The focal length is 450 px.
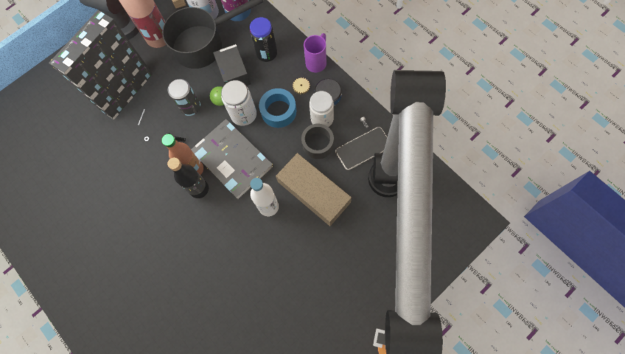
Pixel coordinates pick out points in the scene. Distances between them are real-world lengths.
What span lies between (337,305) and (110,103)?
0.910 meters

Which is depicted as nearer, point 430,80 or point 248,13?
point 430,80

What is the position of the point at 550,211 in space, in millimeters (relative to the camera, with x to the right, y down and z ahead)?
(940, 135, 1792)

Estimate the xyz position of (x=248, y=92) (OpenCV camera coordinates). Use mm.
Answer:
(-184, -244, 1314)

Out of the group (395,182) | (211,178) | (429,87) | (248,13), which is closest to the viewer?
(429,87)

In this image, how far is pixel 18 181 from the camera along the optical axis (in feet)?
4.587

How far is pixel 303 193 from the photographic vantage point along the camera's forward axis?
4.225 ft

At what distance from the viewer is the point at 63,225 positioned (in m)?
1.350

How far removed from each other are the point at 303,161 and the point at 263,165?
12.6 cm

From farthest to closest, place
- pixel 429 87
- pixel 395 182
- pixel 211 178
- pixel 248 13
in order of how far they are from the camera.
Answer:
pixel 248 13 → pixel 211 178 → pixel 395 182 → pixel 429 87

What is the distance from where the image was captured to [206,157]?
1.370m

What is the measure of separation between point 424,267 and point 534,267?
4.396ft

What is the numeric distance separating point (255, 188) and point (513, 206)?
4.487ft

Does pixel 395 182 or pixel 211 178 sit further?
pixel 211 178

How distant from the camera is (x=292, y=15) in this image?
2.366m

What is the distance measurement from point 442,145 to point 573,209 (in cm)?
62.9

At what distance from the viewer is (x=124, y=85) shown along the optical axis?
140.4 cm

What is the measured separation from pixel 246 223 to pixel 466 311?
1.087 m

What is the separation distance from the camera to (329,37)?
2.317 m

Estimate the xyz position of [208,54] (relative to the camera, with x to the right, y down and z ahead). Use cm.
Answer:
(-33.1, -39.0, 145.4)

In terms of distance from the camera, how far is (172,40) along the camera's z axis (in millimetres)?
1510

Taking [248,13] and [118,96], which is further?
[248,13]

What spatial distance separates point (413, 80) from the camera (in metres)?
0.848
